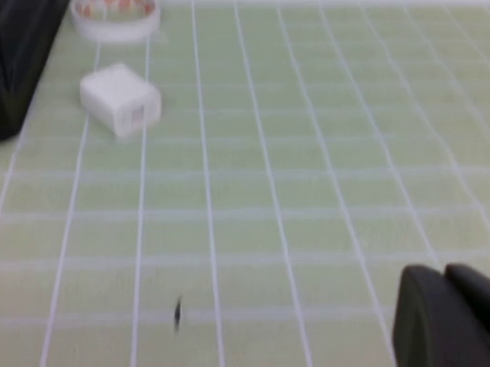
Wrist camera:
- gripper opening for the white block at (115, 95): 6.5 cm
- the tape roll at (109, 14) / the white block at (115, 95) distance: 20.2 cm
